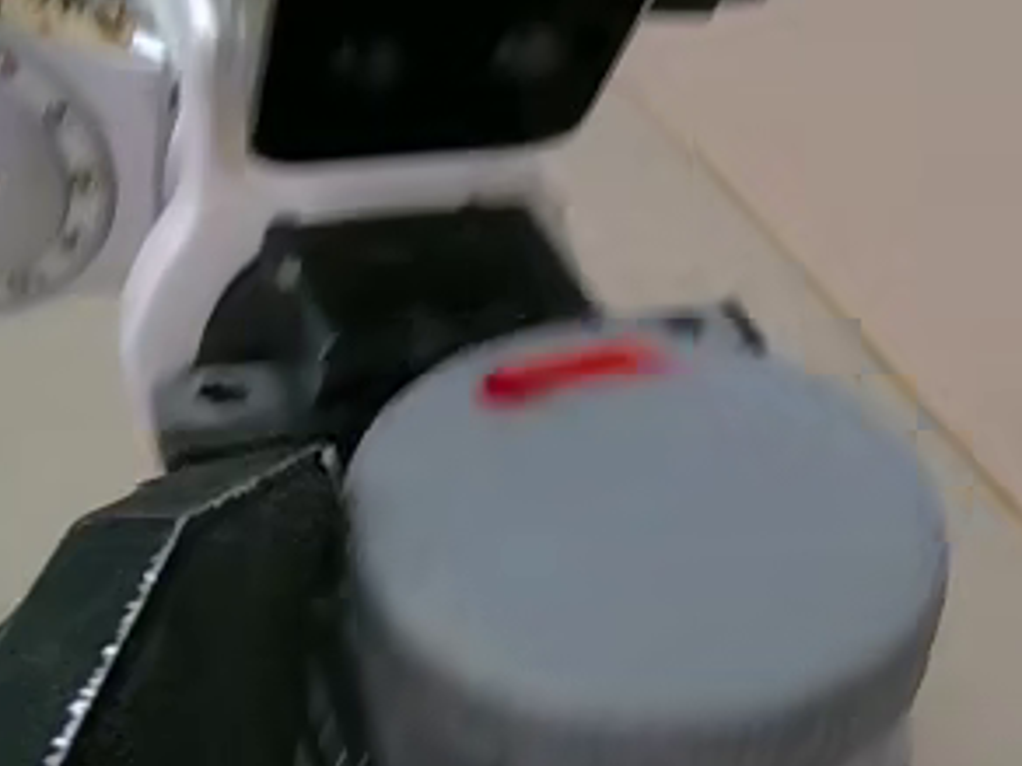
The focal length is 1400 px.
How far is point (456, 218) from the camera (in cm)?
17.8
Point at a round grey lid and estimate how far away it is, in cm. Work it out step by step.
Location: (635, 547)
Endpoints: (353, 546), (945, 557)
Apparent span = √((945 − 353)² + (557 − 546)²) = 592 px
Physical span ≈ 4.4 cm
Distance = focal length × physical span ÷ apparent span = 1400 × 4.4 ÷ 592 = 10.4 cm
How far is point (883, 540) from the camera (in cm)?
10.7
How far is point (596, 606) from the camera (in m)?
0.10
